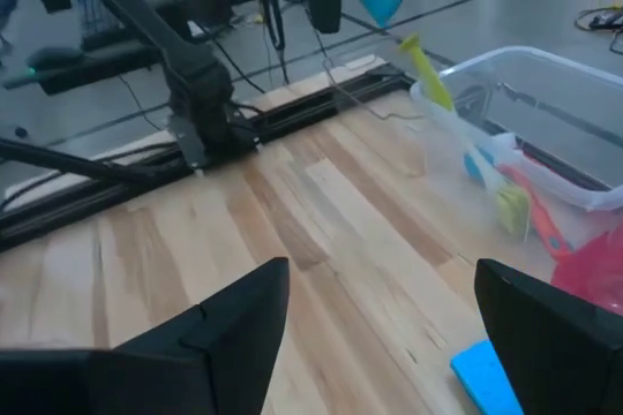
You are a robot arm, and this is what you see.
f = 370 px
### Left/right offset of the blue sponge seen at (477,364) with respect to the end effector?
right: 10.1 cm

### Tool tip moves 9.7 cm along its heading. Still short of the blue sponge seen at (477,364) afterwards?
yes

